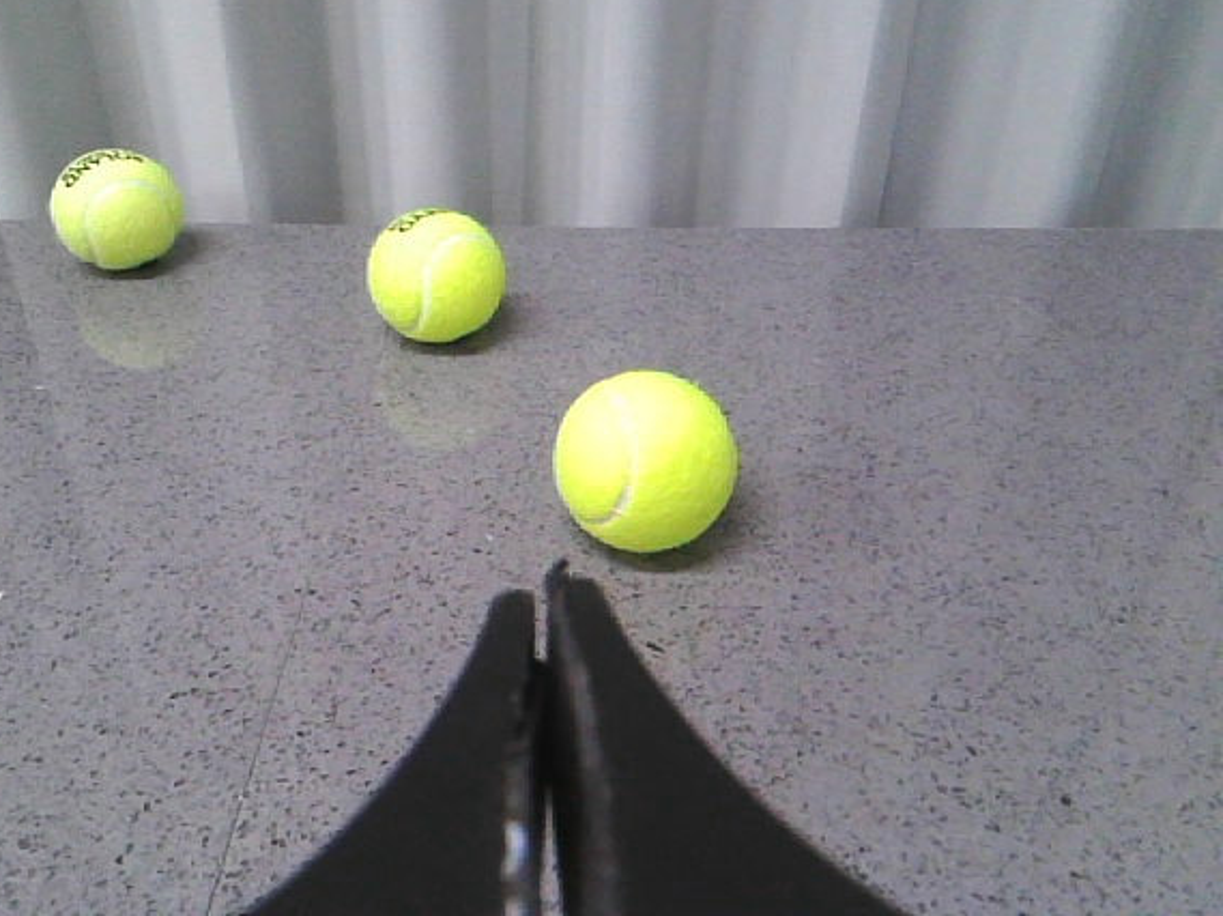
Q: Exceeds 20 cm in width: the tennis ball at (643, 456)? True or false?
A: False
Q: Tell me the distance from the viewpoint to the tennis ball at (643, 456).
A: 36.3 cm from the camera.
